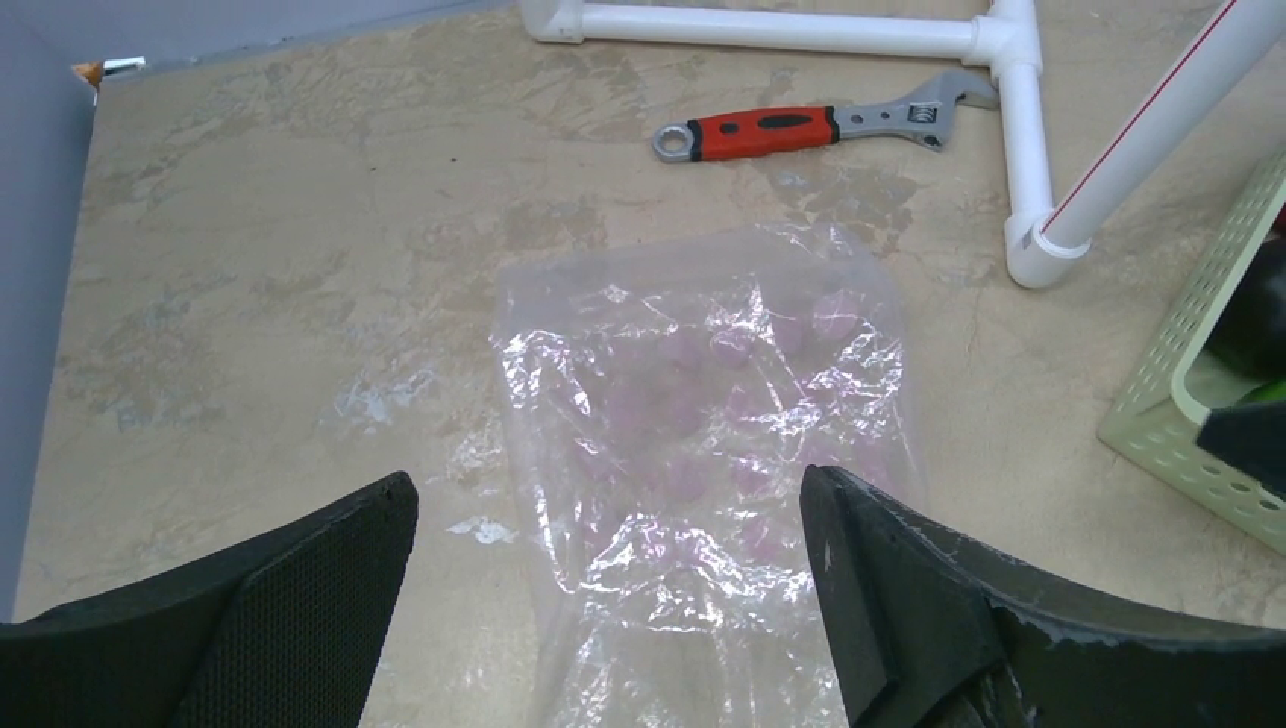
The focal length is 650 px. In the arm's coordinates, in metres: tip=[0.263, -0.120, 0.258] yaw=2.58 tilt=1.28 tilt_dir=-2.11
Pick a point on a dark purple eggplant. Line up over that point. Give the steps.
Dark purple eggplant: pixel (1247, 337)
Going straight down, the gripper lands at: (663, 592)
Offset right in the image ≈ 0.332 m
Offset up in the image ≈ 0.128 m
Image right, in the arm's axes = (cos(yaw), sin(yaw)) = (cos(2.58), sin(2.58)) = (-0.846, 0.533)
Image up, in the arm's axes = (-sin(yaw), cos(yaw)) = (-0.533, -0.846)
Move = offset right × image right + offset up × image up = 0.332 × (-0.846, 0.533) + 0.128 × (-0.533, -0.846) = (-0.349, 0.069) m
Target = tip + move = (0.263, -0.120) + (-0.349, 0.069) = (-0.086, -0.051) m
Length of the move = √((-0.349)² + 0.069²) = 0.356 m
Lined up before moving (within 0.02 m)? 0.356 ≥ 0.02, so no
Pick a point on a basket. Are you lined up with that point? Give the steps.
Basket: pixel (1180, 385)
Going straight down, the gripper lands at: (663, 592)
Offset right in the image ≈ 0.255 m
Offset up in the image ≈ 0.083 m
Image right, in the arm's axes = (cos(yaw), sin(yaw)) = (cos(2.58), sin(2.58)) = (-0.846, 0.533)
Image up, in the arm's axes = (-sin(yaw), cos(yaw)) = (-0.533, -0.846)
Move = offset right × image right + offset up × image up = 0.255 × (-0.846, 0.533) + 0.083 × (-0.533, -0.846) = (-0.260, 0.066) m
Target = tip + move = (0.263, -0.120) + (-0.260, 0.066) = (0.003, -0.054) m
Length of the move = √((-0.260)² + 0.066²) = 0.268 m
Lined up (within 0.02 m)? 0.268 ≥ 0.02, so no
